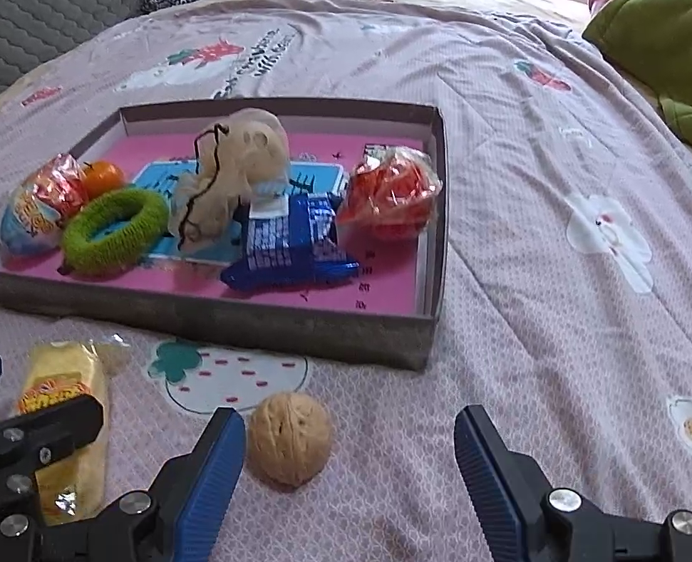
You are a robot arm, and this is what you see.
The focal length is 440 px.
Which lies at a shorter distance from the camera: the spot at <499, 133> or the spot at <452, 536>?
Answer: spot at <452, 536>
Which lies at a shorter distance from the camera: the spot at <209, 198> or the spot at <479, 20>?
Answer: spot at <209, 198>
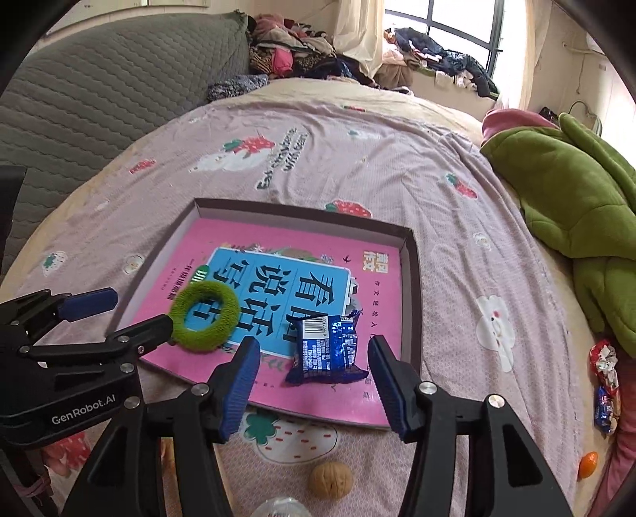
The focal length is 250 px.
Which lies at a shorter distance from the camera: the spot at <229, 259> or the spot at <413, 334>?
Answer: spot at <413, 334>
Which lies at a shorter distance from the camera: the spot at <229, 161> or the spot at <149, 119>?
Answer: spot at <229, 161>
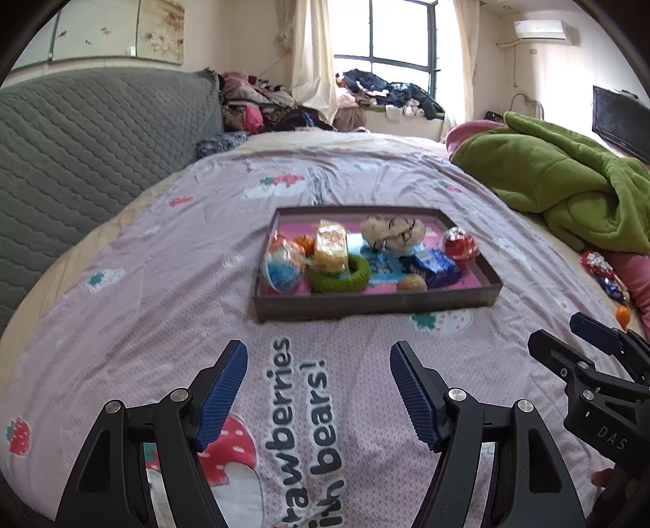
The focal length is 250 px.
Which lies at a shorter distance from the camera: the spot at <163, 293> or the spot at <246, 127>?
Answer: spot at <163, 293>
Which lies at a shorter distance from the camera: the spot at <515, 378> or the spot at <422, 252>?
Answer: spot at <515, 378>
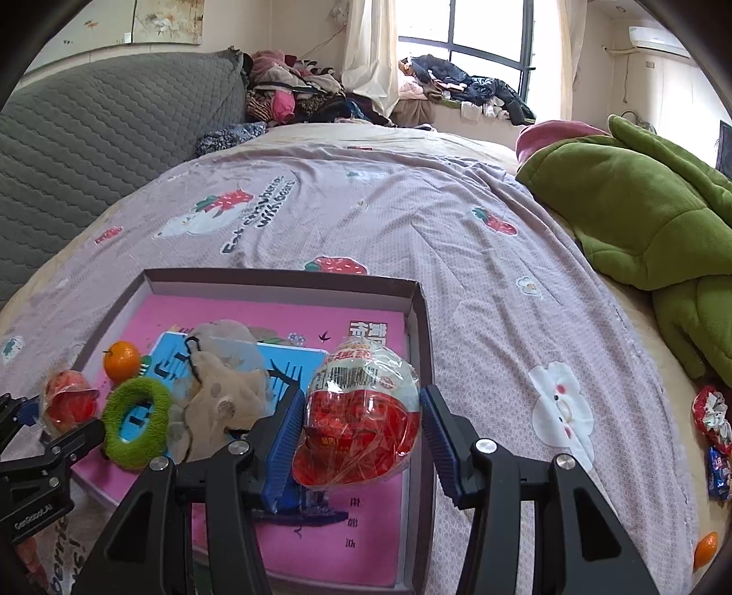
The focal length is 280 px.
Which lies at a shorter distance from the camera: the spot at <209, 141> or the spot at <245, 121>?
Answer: spot at <209, 141>
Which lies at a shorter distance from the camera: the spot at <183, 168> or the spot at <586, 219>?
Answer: spot at <586, 219>
